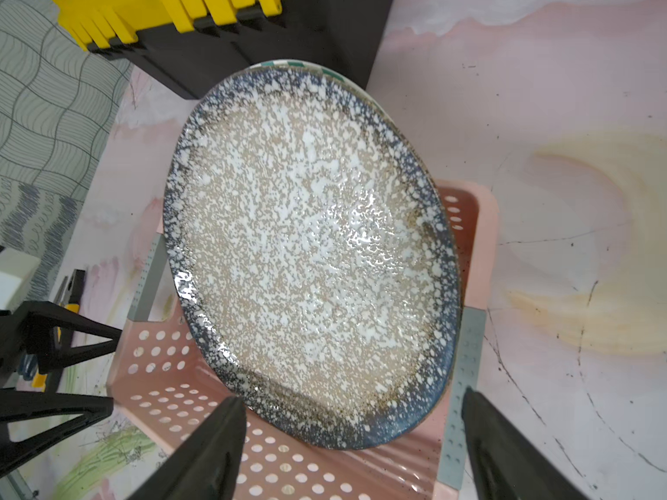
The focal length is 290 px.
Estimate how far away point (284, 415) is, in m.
0.26
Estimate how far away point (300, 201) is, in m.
0.21
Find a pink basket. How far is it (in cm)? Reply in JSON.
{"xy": [167, 390], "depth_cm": 27.6}
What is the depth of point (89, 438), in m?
0.39
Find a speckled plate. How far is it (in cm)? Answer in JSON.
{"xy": [314, 258], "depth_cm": 21.5}
